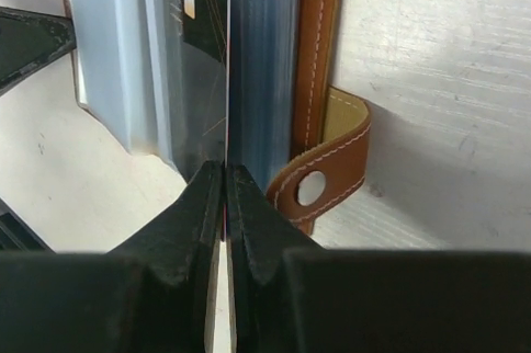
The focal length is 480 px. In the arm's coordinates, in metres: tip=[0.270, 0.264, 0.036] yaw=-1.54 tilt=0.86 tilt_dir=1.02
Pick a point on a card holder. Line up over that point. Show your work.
Card holder: pixel (330, 123)
Going straight down, the gripper lands at: (250, 157)
Error right in the image ≈ 0.020 m
Error up in the image ≈ 0.015 m
Image right, in the arm's axes = (cos(yaw), sin(yaw)) = (cos(-1.54), sin(-1.54)) = (0.031, -1.000)
Image up, in the arm's axes = (-sin(yaw), cos(yaw)) = (1.000, 0.031)
Move = error right * image right + error up * image up = 0.020 * (0.031, -1.000) + 0.015 * (1.000, 0.031) = (0.016, -0.020) m
Target = tip + move = (0.270, 0.264) + (0.016, -0.020) = (0.286, 0.244) m
Distance to move = sqrt(0.016^2 + (-0.020)^2) = 0.026 m
Lined up to begin with (within 0.02 m)? 0.026 >= 0.02, so no
